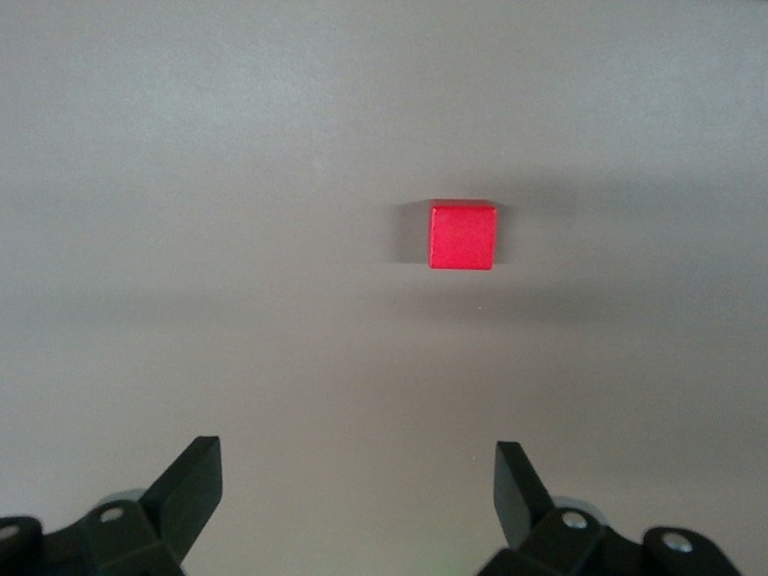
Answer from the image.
<question>With respect to the gripper, is the small matte red cube located on the left or on the right?</question>
<answer>Going by the photo, right.</answer>
<question>Given the gripper's current pointing direction, how far ahead of the fingertips is the small matte red cube?</question>
<answer>0.204 metres more.</answer>
